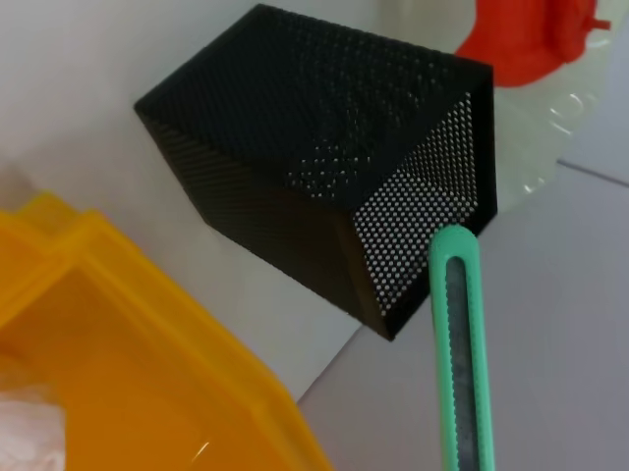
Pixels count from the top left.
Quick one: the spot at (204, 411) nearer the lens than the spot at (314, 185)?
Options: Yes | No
No

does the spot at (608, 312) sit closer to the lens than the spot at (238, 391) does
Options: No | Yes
No

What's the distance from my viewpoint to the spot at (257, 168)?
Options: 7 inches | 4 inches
7 inches

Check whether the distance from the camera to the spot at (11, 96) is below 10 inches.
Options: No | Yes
Yes

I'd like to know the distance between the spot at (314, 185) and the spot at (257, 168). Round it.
1 inch

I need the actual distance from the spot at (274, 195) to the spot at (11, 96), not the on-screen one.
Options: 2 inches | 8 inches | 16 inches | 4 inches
4 inches

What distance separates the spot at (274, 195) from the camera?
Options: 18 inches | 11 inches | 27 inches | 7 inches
7 inches

